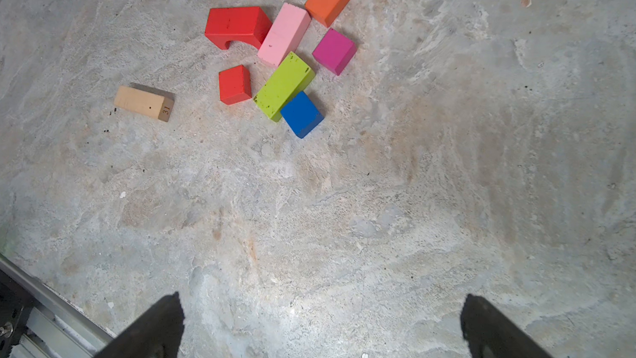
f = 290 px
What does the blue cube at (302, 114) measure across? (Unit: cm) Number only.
2.9
